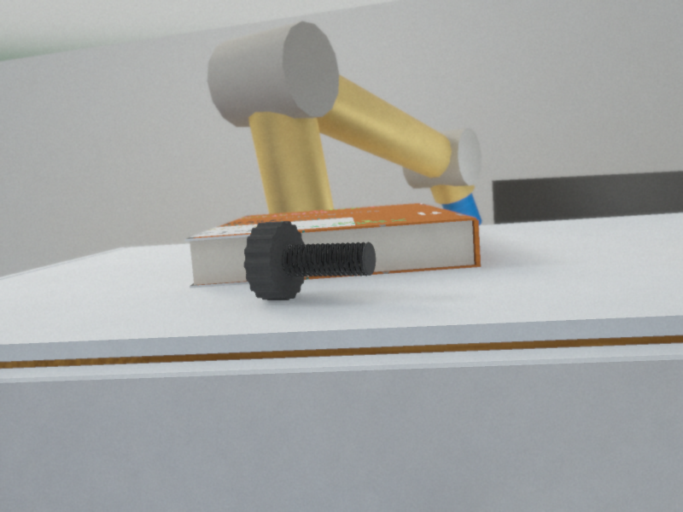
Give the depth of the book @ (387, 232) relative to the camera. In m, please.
~0.275 m

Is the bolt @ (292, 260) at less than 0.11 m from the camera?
no

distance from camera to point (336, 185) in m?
~4.113 m

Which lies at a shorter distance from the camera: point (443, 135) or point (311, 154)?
point (311, 154)

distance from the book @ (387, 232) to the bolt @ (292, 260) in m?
~0.065 m

